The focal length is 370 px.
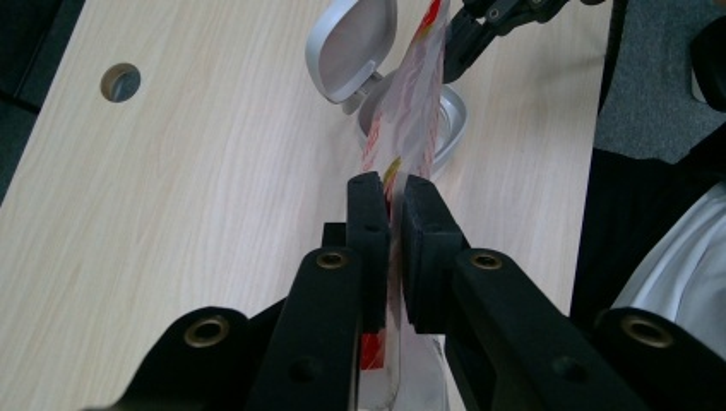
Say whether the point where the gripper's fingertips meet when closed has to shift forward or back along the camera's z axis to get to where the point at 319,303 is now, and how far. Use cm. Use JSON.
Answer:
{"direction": "back", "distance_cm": 4.7}

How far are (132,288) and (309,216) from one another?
19.5 cm

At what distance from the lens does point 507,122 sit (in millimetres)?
377

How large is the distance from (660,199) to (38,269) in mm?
680

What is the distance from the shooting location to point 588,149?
0.37 meters

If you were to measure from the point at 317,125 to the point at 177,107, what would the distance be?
0.16m

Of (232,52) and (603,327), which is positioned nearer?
(603,327)

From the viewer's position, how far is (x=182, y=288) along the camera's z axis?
14.69 inches

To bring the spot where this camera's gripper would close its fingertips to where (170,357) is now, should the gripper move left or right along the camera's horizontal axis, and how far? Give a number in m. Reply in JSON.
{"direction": "left", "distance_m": 0.039}

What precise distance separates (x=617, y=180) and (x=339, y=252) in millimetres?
467

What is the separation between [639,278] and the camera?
389mm

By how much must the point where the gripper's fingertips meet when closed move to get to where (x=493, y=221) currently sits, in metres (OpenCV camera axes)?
(0.117, 0.014, 0.248)

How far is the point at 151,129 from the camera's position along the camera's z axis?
0.41m

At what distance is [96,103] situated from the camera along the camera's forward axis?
42.3 cm

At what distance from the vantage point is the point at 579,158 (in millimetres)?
365

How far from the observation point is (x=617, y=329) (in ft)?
0.20

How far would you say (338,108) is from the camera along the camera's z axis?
397mm

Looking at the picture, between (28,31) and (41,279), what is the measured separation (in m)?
1.34

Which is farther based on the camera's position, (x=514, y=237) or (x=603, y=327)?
(x=514, y=237)

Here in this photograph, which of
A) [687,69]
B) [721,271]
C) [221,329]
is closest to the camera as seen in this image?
[221,329]

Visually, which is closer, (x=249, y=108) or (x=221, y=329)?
(x=221, y=329)

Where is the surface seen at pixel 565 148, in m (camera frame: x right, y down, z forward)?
(0.202, -0.057, 0.368)

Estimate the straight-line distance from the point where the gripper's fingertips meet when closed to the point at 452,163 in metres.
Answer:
0.28

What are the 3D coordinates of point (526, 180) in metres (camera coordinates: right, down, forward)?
(0.161, -0.025, 0.365)

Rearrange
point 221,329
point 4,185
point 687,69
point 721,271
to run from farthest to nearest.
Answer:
point 4,185 → point 687,69 → point 721,271 → point 221,329

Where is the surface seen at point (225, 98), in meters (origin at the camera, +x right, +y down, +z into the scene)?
(-0.152, -0.118, 0.409)

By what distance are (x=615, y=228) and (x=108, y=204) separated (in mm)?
558
